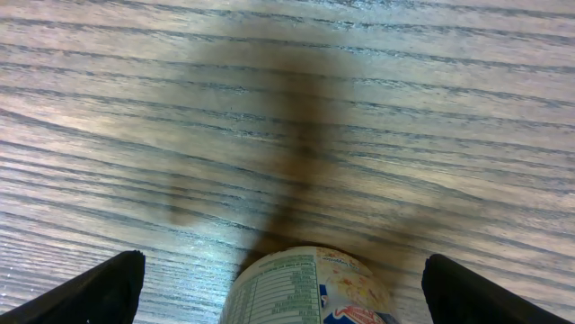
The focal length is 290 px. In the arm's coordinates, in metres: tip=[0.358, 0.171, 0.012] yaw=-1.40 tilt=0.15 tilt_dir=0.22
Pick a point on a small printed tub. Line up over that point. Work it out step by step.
Small printed tub: pixel (309, 288)
Where the gripper would land: (284, 267)
Gap right in the picture ≈ 0.008 m
Gap up in the picture ≈ -0.001 m
Picture right, in the arm's axes = (cos(yaw), sin(yaw)) = (cos(-1.40), sin(-1.40)) = (0.170, -0.985)
Picture up, in the arm's axes = (-sin(yaw), cos(yaw)) = (0.985, 0.170)
Move = gap right × picture right + gap up × picture up = 0.008 × (0.170, -0.985) + (-0.001) × (0.985, 0.170) = (0.000, -0.008) m
Target = tip + move = (0.358, 0.171) + (0.000, -0.008) = (0.358, 0.163) m
Distance to move = √(0.000² + (-0.008)²) = 0.008 m
Lined up already (within 0.02 m)? 0.008 < 0.02, so yes
